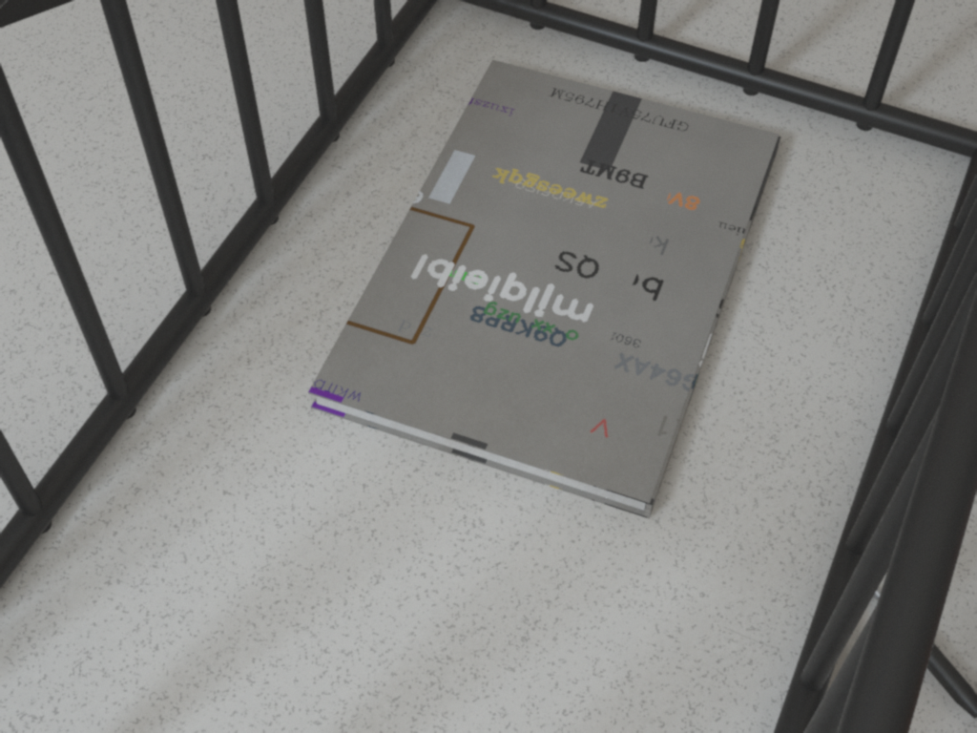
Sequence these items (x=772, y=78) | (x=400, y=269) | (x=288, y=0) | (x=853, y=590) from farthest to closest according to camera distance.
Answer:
(x=288, y=0), (x=772, y=78), (x=400, y=269), (x=853, y=590)

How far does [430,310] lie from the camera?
47.7 centimetres

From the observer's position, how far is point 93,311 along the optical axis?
0.414 metres

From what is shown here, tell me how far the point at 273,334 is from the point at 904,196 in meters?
0.257

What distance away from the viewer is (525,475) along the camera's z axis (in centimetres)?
44.7

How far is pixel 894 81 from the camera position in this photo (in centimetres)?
56.3

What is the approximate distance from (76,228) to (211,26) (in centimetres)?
12.5

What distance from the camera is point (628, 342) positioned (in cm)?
46.9

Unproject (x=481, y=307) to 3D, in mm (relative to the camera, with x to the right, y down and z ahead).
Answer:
(-3, -21, 478)

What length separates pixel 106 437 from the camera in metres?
0.447

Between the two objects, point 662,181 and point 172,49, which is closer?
point 662,181

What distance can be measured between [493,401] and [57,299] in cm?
17.3

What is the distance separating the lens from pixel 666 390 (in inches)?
17.98

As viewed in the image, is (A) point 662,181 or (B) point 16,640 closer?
(B) point 16,640

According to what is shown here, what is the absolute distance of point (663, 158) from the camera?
0.521 m

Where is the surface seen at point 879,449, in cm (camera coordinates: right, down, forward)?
(13.2, 2.8, 44.2)

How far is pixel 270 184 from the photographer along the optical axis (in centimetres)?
49.8

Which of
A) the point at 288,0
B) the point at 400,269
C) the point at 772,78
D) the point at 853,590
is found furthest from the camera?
the point at 288,0

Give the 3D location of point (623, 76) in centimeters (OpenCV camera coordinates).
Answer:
(5.8, -12.5, 56.4)

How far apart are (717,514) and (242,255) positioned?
0.658 ft

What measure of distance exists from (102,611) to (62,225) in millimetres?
125

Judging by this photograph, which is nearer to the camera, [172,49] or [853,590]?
[853,590]

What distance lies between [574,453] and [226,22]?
0.185m
